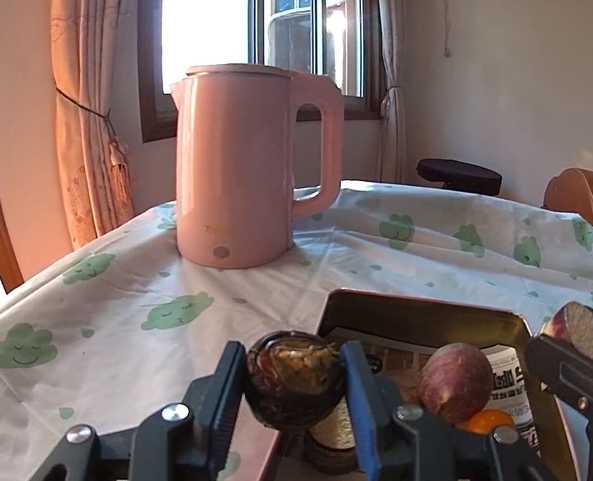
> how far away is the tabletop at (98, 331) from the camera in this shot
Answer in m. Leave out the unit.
0.234
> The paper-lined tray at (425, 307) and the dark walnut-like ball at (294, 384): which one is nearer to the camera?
dark walnut-like ball
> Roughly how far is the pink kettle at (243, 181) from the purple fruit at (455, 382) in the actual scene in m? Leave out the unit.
0.264
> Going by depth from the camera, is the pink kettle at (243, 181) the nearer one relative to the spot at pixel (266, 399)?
No.
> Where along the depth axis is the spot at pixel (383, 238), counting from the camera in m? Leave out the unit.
0.390
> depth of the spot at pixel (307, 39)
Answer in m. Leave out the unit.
1.613
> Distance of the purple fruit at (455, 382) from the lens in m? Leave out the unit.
0.148
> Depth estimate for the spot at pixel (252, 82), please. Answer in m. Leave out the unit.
0.291
